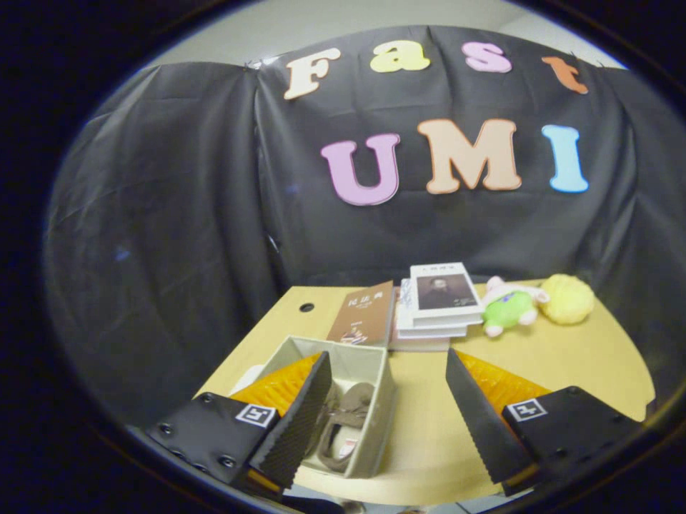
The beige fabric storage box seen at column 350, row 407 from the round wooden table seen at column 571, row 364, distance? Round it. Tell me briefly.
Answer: About 21 in, straight-line.
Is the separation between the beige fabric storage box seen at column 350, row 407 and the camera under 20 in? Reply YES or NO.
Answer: YES
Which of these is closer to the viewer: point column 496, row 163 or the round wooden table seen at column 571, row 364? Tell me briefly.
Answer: Closer: the round wooden table seen at column 571, row 364
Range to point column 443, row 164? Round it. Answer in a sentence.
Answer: The depth is 29 in.
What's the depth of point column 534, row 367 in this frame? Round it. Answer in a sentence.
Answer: It's about 13 in away.
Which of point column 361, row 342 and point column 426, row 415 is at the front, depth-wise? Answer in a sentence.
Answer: Point column 426, row 415 is closest.
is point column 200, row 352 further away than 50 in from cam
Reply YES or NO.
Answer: NO
